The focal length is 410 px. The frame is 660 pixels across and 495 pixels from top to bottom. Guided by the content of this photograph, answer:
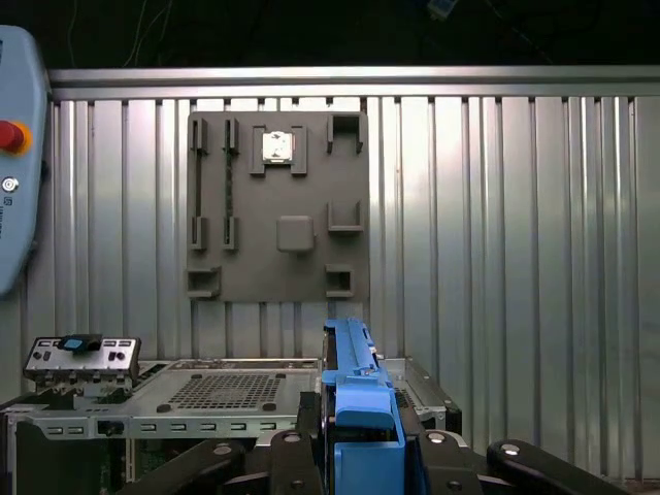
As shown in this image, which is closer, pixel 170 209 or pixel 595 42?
pixel 170 209

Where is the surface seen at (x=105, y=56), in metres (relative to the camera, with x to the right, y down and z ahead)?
(-0.738, -0.647, 1.325)

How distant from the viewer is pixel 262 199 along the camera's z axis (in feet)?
1.525

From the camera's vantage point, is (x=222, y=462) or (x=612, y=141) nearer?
(x=222, y=462)

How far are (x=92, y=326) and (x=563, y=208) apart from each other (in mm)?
571

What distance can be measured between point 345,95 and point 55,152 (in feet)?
1.138

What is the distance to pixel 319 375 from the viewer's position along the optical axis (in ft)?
1.298

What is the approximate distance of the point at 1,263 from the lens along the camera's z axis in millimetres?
435

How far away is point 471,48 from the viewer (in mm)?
1332

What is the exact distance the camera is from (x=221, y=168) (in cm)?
46.3

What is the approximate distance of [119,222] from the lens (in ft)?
1.548

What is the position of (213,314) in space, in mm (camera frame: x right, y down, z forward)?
(-134, 71, 471)

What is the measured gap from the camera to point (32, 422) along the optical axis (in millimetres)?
297

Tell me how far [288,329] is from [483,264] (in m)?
0.240

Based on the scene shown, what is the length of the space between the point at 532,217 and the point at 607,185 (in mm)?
100

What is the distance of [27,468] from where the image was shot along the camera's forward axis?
1.039ft

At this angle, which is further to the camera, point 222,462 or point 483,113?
point 483,113

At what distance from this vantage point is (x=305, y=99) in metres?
0.476

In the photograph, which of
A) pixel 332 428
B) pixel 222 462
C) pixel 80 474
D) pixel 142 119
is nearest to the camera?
pixel 222 462

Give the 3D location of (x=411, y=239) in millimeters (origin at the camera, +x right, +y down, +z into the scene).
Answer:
(95, -15, 476)

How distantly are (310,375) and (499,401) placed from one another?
0.238m

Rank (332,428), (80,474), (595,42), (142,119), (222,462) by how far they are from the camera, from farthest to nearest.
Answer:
(595,42) > (142,119) > (80,474) > (332,428) > (222,462)

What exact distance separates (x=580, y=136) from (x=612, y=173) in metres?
0.059
